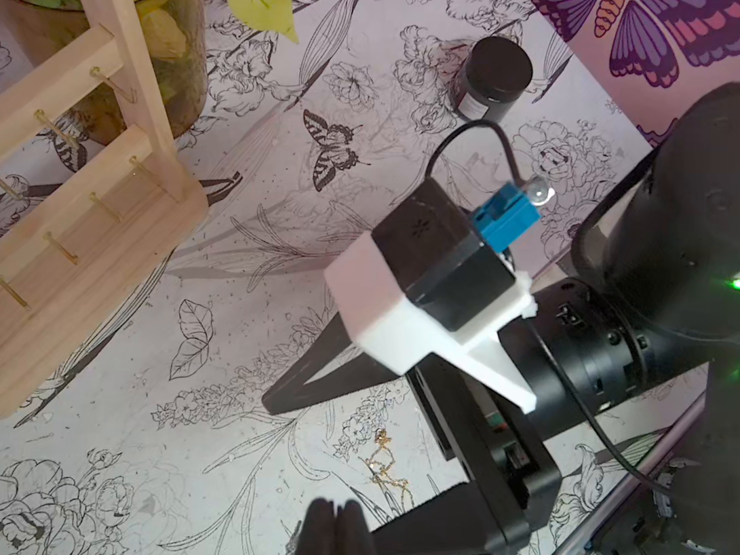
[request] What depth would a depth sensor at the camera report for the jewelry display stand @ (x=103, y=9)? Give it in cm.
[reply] About 24.2 centimeters.
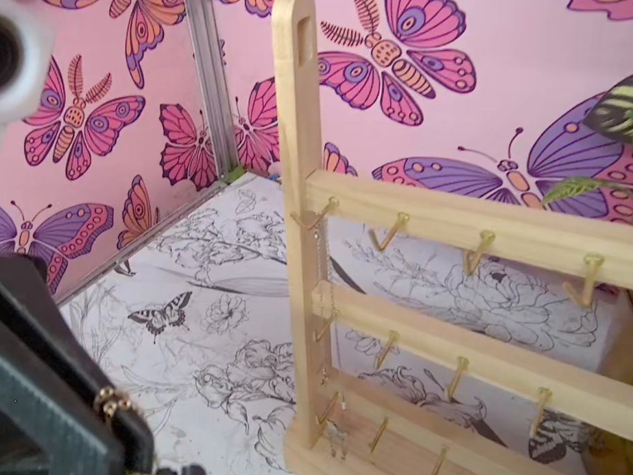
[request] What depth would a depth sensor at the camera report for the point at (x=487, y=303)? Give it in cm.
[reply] About 59.8 centimeters.
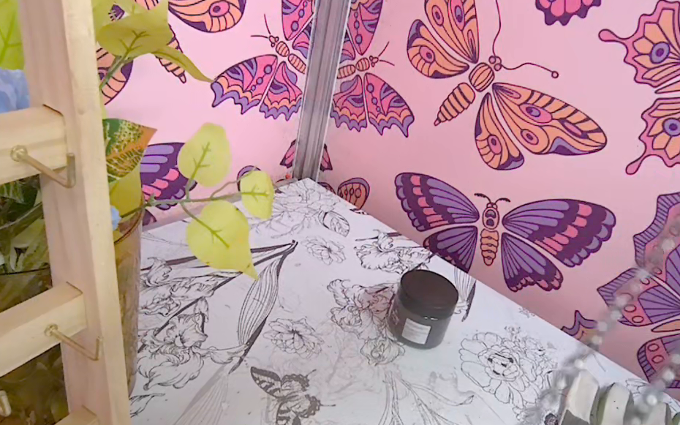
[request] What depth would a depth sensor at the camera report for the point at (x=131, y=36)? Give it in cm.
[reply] About 37.4 centimeters.
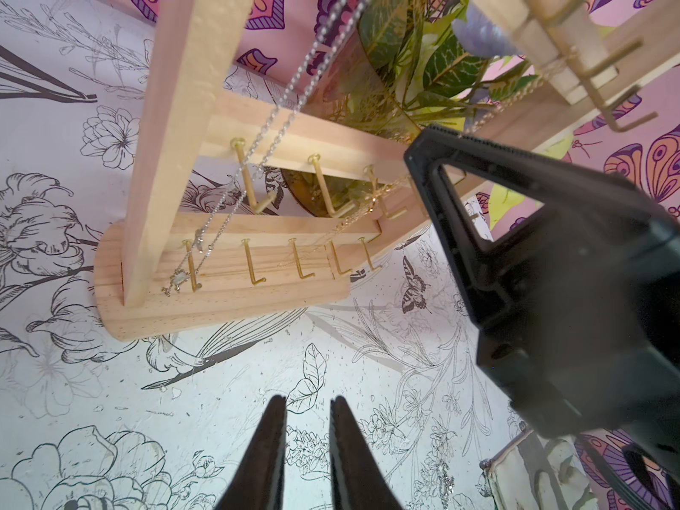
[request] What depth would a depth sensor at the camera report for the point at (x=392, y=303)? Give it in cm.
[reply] About 40.8 centimeters.
